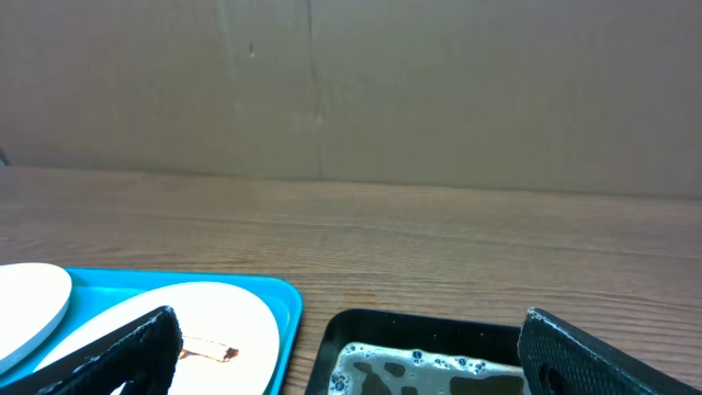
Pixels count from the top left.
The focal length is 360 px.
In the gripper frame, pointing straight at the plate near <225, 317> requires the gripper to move down.
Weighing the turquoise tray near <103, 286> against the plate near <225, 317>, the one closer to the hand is the plate.
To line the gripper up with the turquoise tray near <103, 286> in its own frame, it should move 27.5 cm left and 18.5 cm down.
